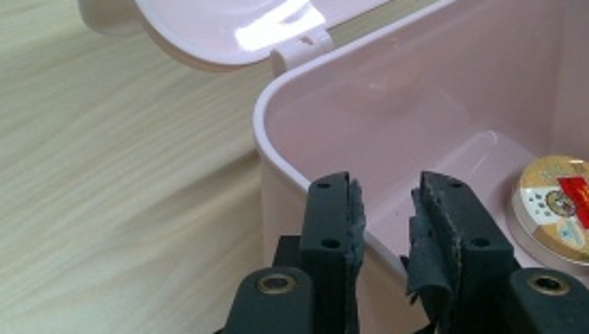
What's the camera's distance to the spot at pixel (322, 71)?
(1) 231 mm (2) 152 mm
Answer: (2)
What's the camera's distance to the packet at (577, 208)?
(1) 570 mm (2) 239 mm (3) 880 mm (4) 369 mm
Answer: (2)
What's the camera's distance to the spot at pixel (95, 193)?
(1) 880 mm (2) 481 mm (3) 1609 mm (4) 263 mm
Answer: (4)
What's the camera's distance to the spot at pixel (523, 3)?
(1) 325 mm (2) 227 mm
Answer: (2)
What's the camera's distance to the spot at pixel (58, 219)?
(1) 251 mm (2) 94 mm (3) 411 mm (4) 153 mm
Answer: (1)
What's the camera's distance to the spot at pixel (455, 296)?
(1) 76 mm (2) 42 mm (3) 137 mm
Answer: (1)
